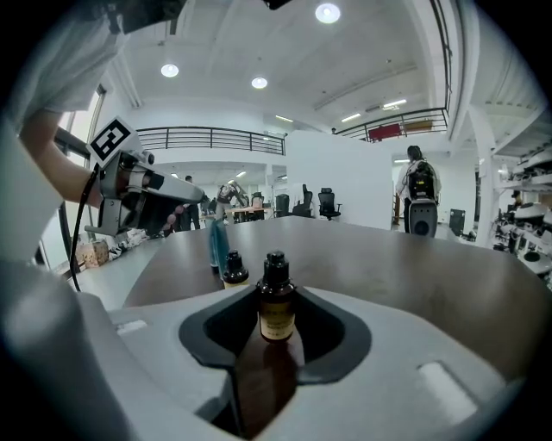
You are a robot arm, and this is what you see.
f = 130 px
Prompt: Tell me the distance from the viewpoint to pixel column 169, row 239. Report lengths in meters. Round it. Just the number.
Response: 0.46

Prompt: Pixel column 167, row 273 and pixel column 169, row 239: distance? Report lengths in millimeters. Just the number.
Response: 337

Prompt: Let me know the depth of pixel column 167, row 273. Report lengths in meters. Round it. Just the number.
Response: 0.22

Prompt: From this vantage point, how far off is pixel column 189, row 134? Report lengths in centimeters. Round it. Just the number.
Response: 335

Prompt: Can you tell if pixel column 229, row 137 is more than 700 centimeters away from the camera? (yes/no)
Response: No

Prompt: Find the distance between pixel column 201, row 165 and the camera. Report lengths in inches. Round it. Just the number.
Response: 162

